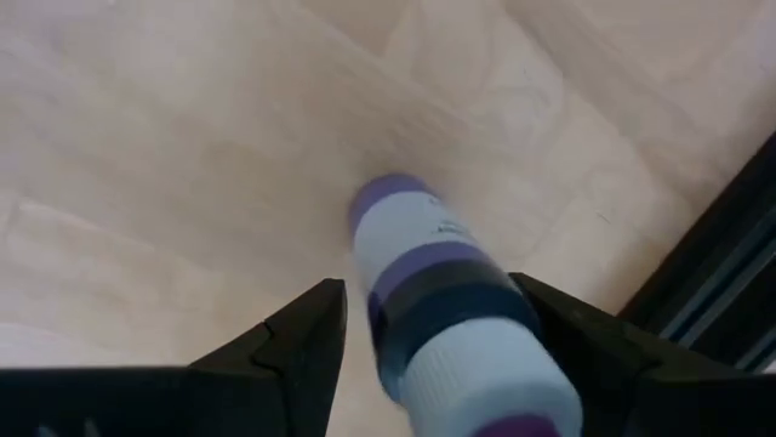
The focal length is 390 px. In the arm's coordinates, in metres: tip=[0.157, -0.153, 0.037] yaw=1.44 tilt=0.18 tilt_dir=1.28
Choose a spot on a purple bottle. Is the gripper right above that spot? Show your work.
Purple bottle: pixel (443, 298)
Spot straight below the gripper: (398, 228)
Error right in the image ≈ -0.005 m (measured parallel to the ground, though from here the point appears right of the landing spot)
Error up in the image ≈ 0.016 m (measured parallel to the ground, though from here the point appears below the landing spot)
Image right, in the arm's axes = (cos(yaw), sin(yaw)) = (cos(1.44), sin(1.44)) = (0.130, 0.991)
Image up, in the arm's axes = (-sin(yaw), cos(yaw)) = (-0.991, 0.130)
Move = error right × image right + error up × image up = -0.005 × (0.130, 0.991) + 0.016 × (-0.991, 0.130) = (-0.017, -0.003) m
Goal = tip + move = (0.157, -0.153) + (-0.017, -0.003) = (0.140, -0.156) m
Distance to move = √((-0.017)² + (-0.003)²) = 0.017 m
Lined up (within 0.02 m)? 0.017 < 0.02, so yes
